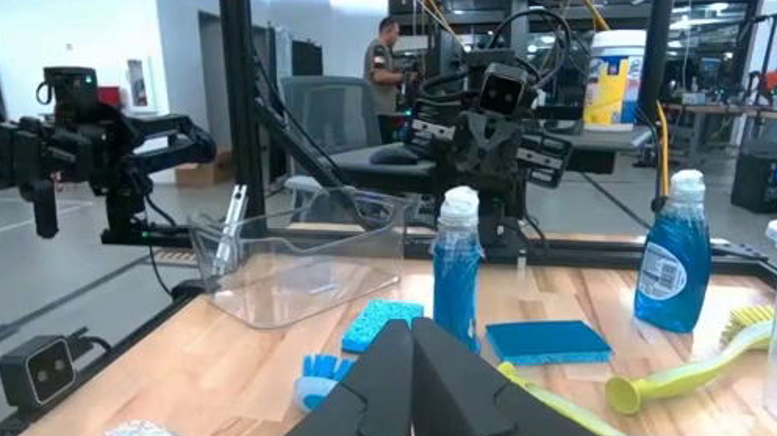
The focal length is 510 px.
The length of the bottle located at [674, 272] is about 167 millimetres.
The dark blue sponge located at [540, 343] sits 494 millimetres from the camera.
